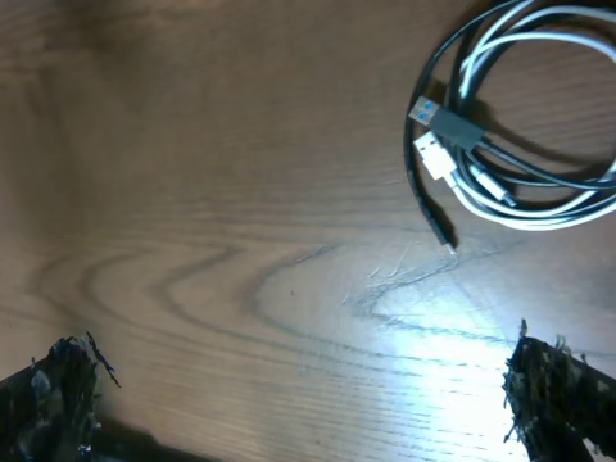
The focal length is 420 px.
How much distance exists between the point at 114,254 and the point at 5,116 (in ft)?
0.67

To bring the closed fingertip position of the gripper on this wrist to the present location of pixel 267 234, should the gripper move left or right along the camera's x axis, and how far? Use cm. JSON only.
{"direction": "left", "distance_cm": 2.6}

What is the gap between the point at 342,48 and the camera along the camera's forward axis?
0.857 ft

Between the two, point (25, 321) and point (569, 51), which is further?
point (25, 321)

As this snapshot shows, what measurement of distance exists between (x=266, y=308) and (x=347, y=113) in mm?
157

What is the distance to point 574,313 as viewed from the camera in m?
0.23

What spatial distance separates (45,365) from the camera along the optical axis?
0.08 m

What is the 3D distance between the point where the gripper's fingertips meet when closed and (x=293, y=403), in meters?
0.26

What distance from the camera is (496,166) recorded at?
0.769 feet

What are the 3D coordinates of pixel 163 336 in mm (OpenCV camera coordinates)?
(-134, 98, 382)

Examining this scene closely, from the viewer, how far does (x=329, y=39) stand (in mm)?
263

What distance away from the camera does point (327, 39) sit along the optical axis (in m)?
0.26

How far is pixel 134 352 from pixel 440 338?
0.30 metres

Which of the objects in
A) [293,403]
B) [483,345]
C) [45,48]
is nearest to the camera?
[483,345]

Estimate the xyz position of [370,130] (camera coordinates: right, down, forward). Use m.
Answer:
(0.039, -0.063, 0.263)

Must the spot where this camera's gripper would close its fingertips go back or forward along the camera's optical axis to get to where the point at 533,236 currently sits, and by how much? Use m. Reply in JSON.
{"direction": "forward", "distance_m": 0.140}

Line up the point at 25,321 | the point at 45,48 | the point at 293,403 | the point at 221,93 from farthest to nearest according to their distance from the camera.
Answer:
1. the point at 25,321
2. the point at 45,48
3. the point at 293,403
4. the point at 221,93

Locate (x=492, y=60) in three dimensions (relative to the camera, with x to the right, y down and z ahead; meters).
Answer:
(0.098, -0.091, 0.225)

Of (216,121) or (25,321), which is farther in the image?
(25,321)

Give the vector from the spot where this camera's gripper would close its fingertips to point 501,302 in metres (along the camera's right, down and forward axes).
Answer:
(0.117, 0.007, 0.153)

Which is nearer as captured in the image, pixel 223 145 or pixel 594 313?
pixel 594 313

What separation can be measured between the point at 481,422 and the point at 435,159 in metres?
0.17

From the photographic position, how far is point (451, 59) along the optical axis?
9.27 inches

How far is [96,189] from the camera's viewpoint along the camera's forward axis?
0.39 metres

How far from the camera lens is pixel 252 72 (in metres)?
0.29

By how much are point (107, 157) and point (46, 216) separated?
0.12m

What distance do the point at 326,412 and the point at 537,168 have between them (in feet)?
0.73
